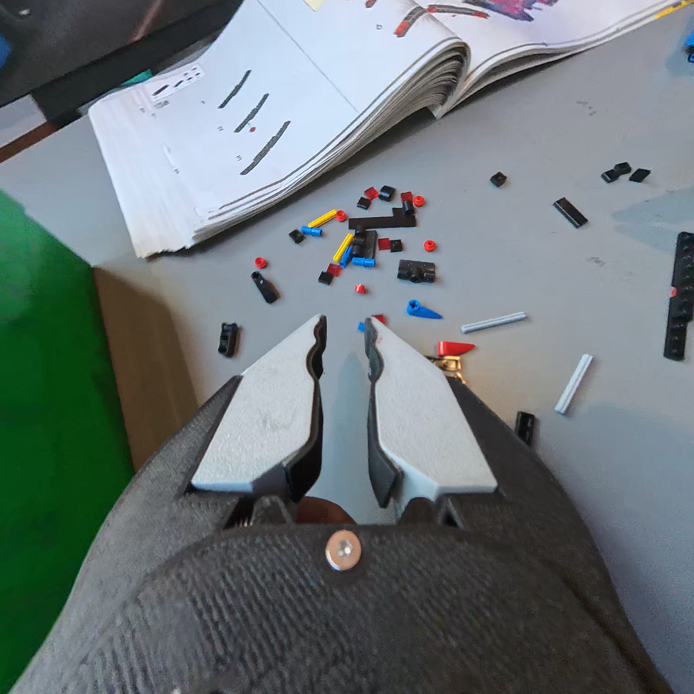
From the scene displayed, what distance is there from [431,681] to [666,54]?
1.393ft

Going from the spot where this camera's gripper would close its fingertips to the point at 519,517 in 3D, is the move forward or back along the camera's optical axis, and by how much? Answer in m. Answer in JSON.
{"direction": "back", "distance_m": 0.094}

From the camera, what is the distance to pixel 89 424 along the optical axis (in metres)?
0.156

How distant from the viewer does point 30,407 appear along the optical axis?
0.127 m

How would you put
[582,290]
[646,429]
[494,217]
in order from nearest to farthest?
1. [646,429]
2. [582,290]
3. [494,217]

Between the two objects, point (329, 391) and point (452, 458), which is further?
point (329, 391)

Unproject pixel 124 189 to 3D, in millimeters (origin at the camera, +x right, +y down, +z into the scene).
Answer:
(-181, -128, 237)

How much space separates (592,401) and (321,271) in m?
0.183

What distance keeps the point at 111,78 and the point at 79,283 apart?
0.244 meters

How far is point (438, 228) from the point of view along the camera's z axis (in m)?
0.207

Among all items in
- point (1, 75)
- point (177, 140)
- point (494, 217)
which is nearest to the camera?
point (494, 217)

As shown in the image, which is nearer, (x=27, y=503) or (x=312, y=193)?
(x=27, y=503)

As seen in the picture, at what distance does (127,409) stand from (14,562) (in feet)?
0.318

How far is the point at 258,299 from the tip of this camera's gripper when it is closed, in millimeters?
80

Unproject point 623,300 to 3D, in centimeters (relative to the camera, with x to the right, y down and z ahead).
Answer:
(17.1, -2.9, 18.1)

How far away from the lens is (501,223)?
20.4 centimetres

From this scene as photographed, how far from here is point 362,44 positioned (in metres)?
0.205

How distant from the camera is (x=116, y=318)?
206 mm

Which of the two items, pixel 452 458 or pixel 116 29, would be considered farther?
pixel 116 29

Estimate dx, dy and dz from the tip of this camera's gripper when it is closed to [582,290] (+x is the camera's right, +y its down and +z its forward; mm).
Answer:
(150, -21, 32)

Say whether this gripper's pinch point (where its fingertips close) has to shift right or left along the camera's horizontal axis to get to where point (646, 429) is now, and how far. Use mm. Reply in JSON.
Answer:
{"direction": "right", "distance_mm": 163}

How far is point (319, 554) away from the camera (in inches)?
1.94

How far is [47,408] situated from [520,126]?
0.352 m

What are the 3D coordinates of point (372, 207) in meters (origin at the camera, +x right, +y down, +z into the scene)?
(0.019, -0.104, 0.217)

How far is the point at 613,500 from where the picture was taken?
15.0cm

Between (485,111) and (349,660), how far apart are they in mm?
324

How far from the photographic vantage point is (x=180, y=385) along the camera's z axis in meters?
0.188
